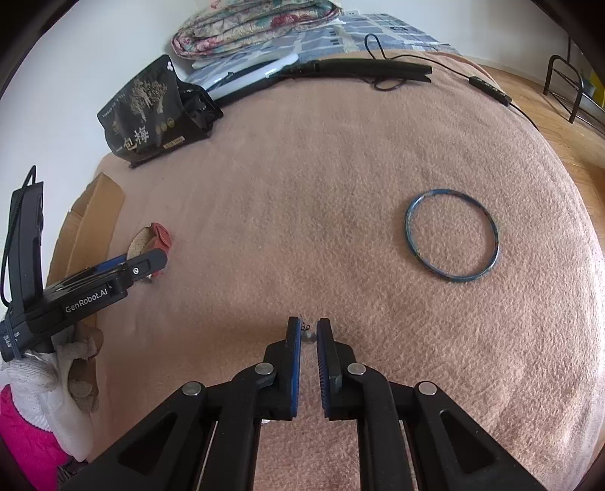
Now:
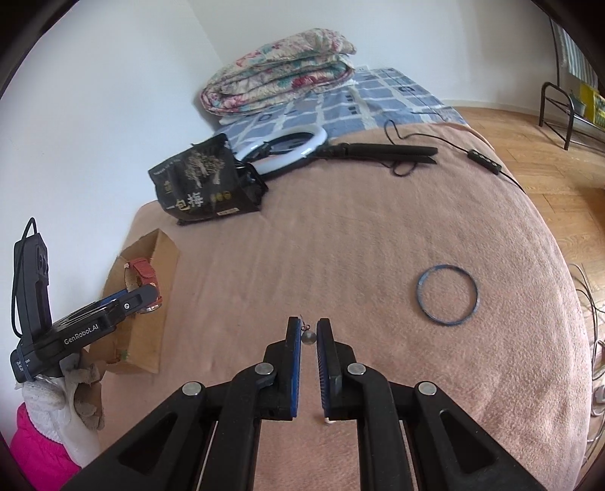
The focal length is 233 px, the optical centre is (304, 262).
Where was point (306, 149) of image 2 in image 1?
[271, 69]
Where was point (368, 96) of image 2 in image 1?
[354, 31]
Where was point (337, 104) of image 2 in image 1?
[318, 37]
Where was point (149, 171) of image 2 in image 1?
[98, 114]
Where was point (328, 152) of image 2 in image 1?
[296, 70]
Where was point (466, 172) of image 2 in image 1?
[468, 95]
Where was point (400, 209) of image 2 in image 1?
[381, 121]
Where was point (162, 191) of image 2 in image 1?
[111, 133]
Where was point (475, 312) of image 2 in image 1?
[495, 264]
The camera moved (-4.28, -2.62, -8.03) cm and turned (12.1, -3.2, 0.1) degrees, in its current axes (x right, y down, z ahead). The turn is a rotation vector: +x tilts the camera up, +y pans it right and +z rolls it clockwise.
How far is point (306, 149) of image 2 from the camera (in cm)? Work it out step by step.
Match in image 1: (271, 69)
Lens distortion: too large to triangulate
Estimated depth ~ 42.4 cm
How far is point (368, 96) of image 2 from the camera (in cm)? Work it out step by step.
Match in image 1: (354, 31)
Lens distortion: too large to triangulate
Estimated depth ~ 64.9 cm
